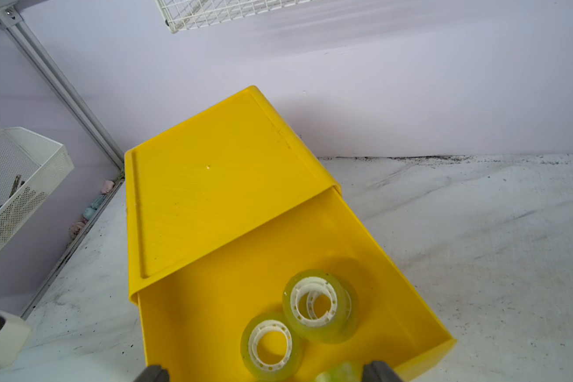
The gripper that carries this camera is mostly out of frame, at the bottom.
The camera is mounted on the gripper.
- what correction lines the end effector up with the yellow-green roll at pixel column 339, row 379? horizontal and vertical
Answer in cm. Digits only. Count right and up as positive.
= 4.7, -8.3
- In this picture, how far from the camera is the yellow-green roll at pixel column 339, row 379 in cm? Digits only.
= 18.5
